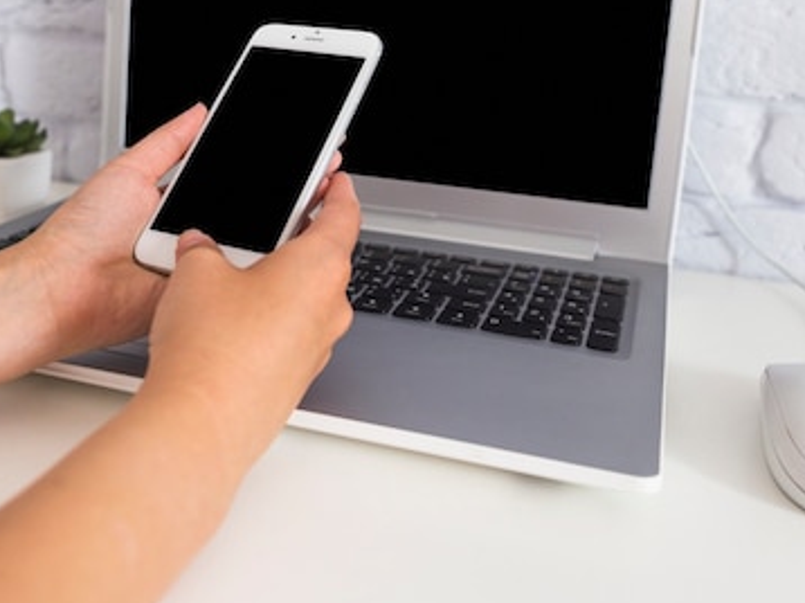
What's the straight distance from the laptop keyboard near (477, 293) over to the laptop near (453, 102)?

Somewhere around 125 mm.

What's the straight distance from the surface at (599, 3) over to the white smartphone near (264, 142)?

Somewhere around 214 mm.

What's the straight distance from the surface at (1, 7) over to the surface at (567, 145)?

Somewhere around 419 mm.

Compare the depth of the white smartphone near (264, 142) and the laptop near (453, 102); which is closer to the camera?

I'd say the white smartphone.

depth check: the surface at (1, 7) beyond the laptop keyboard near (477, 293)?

yes

